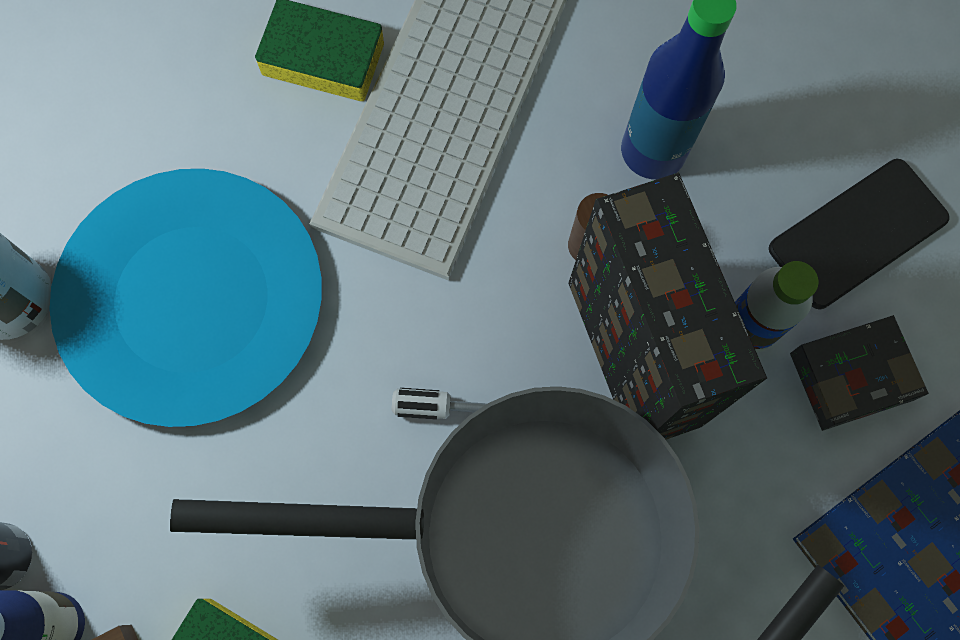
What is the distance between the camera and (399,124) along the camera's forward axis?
90.9cm

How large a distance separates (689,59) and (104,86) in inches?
20.82

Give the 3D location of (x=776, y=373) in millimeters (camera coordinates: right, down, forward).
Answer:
(252, 45, 871)

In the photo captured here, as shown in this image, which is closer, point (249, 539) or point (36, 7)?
point (249, 539)

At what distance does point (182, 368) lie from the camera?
0.86 metres

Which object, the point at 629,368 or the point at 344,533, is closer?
the point at 344,533

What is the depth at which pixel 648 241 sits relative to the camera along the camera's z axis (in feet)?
2.28

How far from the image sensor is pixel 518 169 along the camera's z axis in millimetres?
918

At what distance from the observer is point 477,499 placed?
32.87 inches

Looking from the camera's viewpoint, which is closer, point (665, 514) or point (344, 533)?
point (344, 533)

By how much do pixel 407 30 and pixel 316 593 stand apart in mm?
502

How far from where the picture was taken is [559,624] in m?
0.81

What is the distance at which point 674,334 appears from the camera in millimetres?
679

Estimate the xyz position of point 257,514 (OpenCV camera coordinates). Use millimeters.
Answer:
(-152, 133, 700)

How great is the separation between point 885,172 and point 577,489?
398mm

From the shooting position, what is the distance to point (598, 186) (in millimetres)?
915

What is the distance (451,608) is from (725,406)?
10.40 inches
